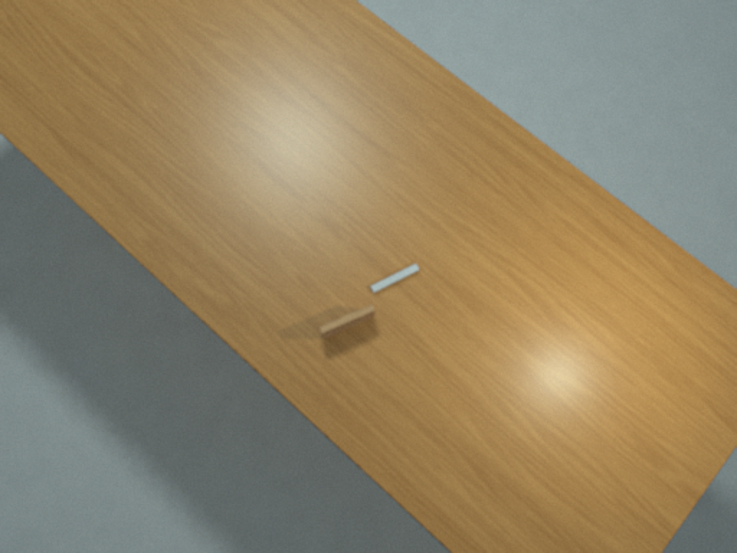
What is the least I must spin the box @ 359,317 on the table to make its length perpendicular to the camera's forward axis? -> 24°
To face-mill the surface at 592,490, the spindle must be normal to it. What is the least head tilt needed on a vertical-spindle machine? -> 0°
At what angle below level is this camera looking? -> 74°
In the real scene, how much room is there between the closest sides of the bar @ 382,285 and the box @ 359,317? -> 1.3 in
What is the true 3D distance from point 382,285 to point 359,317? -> 3.4 in
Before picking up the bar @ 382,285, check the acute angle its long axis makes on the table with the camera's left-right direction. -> 28°
